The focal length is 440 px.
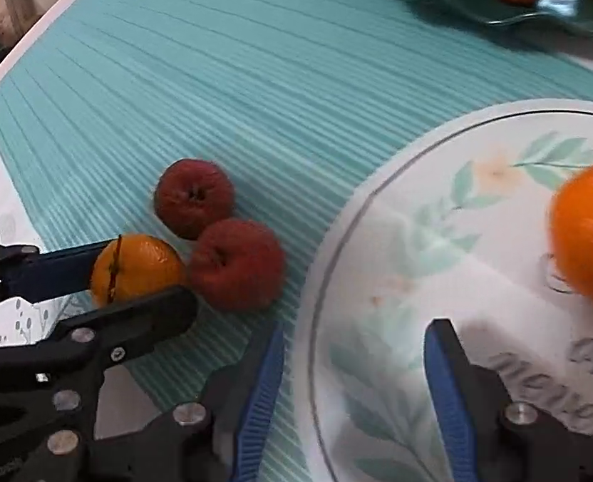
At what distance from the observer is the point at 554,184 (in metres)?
0.144

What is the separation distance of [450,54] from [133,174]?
6.68 inches

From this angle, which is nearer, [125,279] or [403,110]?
[125,279]

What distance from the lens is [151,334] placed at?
0.137 metres

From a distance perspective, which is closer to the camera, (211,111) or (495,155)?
(495,155)

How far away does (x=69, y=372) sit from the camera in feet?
0.349

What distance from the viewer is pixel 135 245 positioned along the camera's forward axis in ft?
0.506

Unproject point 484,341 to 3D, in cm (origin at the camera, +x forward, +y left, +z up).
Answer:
(13.3, -6.2, -3.4)

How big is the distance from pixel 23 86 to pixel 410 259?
1.200 ft

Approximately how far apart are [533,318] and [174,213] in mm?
136

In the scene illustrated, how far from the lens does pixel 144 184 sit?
21.1cm

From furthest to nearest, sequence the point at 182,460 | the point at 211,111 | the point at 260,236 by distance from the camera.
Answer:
the point at 211,111, the point at 260,236, the point at 182,460

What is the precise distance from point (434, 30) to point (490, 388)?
177mm

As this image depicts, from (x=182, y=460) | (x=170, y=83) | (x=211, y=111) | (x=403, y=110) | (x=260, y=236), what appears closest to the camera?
(x=182, y=460)

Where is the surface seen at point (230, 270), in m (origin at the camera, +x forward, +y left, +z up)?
(0.145, 0.022, -0.010)

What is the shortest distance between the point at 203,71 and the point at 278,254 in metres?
0.138

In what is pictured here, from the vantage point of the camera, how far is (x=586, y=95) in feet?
0.499

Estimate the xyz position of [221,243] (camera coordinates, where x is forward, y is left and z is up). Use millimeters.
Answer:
(147, 26, -1)

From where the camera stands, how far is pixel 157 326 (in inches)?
5.70

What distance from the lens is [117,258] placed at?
0.499ft

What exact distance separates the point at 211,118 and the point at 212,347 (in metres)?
0.113

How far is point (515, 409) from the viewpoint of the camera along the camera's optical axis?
0.073 metres
